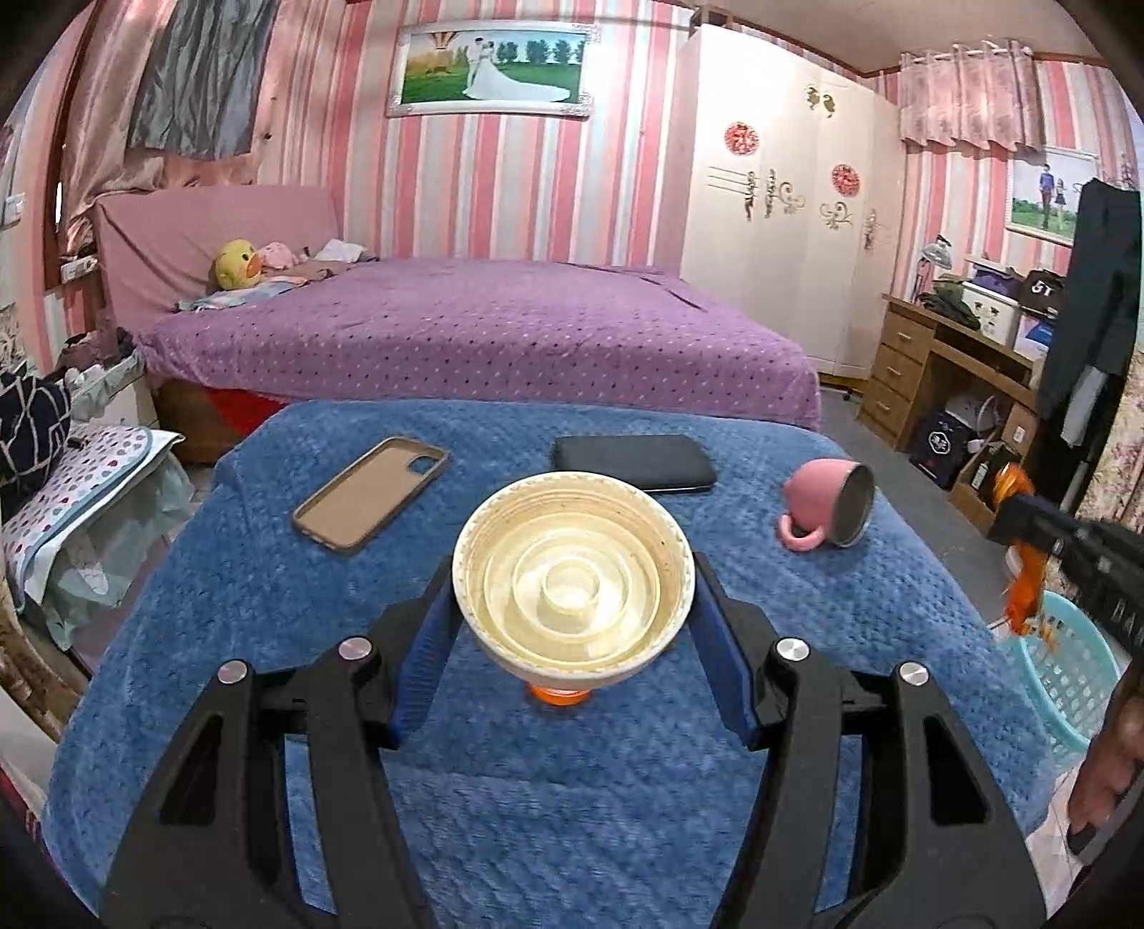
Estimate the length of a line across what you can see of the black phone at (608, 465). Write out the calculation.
Real size ~ 16.2 cm
Opposite edges: (551, 466), (713, 464)
Size in pixels = sqrt((713 - 551)**2 + (466 - 464)**2) = 162 px
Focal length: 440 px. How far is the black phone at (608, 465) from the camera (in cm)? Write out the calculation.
Depth = focal length * real size / size in pixels = 440 * 16.2 / 162 = 44.0 cm
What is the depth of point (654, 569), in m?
0.109
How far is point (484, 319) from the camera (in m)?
1.041
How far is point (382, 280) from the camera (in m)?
1.577
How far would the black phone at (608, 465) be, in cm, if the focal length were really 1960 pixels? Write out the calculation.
Depth = focal length * real size / size in pixels = 1960 * 16.2 / 162 = 196.0 cm
